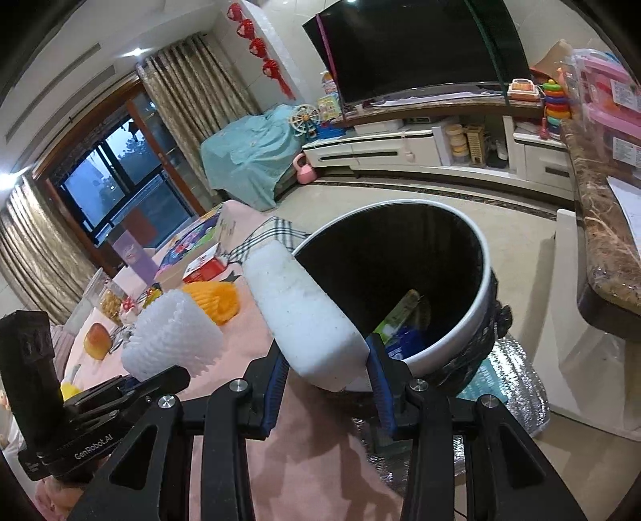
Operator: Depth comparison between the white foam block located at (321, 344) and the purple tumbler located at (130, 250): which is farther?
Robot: Farther: the purple tumbler
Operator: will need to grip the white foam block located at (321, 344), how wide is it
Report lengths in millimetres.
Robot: Somewhere near 27mm.
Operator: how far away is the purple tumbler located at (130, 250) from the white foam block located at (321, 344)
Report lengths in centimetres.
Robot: About 63.6cm apart.
